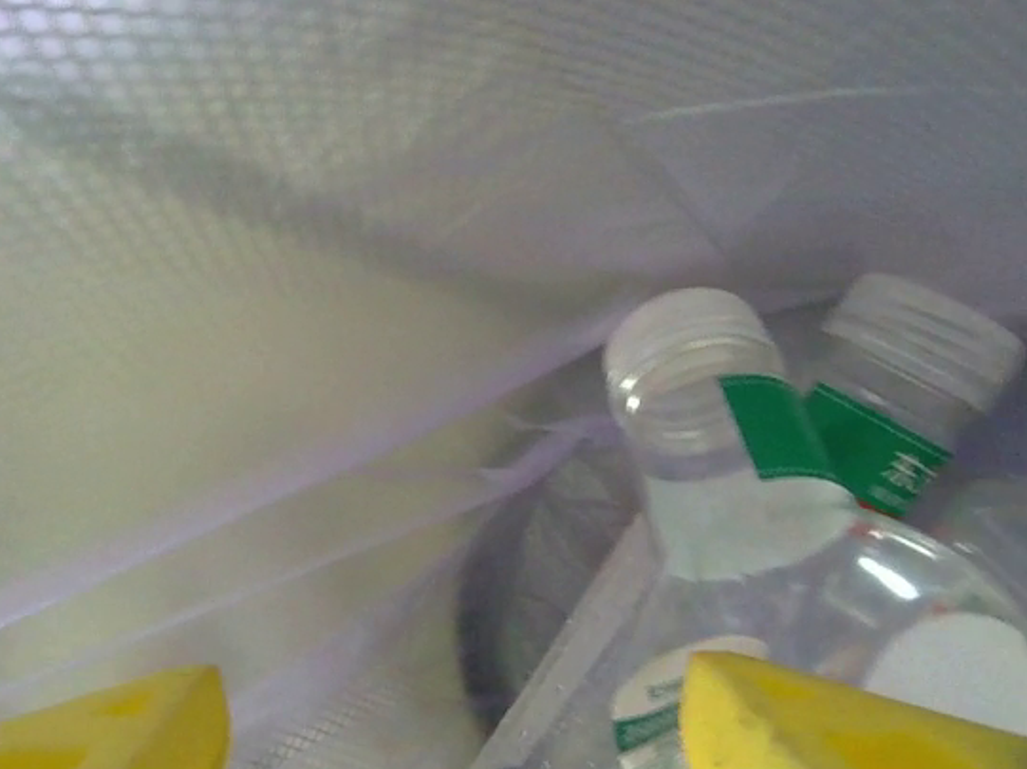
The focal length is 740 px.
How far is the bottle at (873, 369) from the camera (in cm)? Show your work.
True span ≈ 3.8 cm
Opposite edges: (824, 331), (958, 435)
Span in the image = √((958 − 824)² + (435 − 331)²) = 170 px
Distance = focal length × true span ÷ span in the image = 740 × 3.8 ÷ 170 = 16.5 cm
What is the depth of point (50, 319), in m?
0.092
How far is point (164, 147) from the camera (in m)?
0.083
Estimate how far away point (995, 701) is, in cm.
13.4
